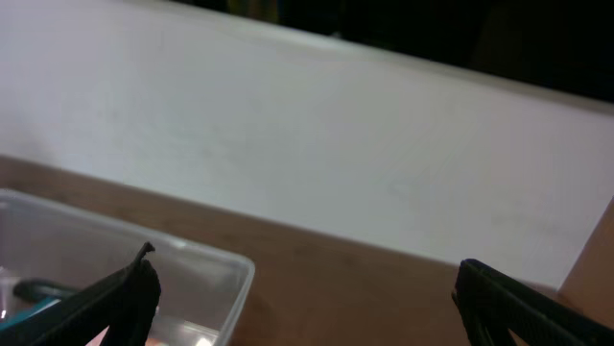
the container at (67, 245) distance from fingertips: 36.4cm
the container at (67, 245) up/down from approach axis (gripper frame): down by 14.6cm
